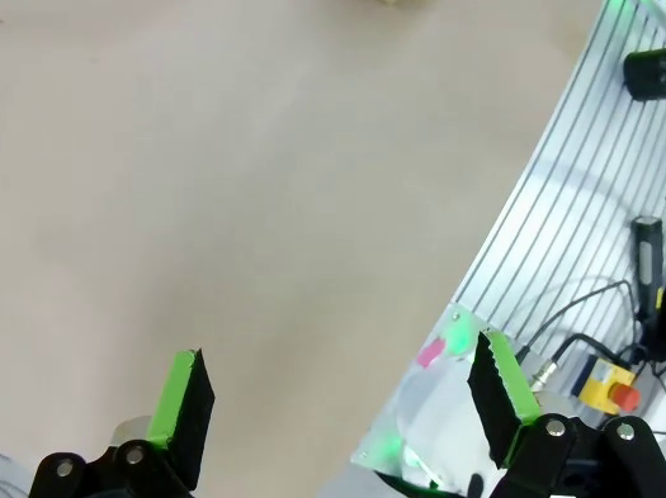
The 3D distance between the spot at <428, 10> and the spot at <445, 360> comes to 16 inches.
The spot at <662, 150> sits 24 inches from the camera.
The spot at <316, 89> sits 13 inches from the camera.
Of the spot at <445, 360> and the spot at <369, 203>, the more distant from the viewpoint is the spot at <445, 360>.
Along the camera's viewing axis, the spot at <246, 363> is 14 inches out.
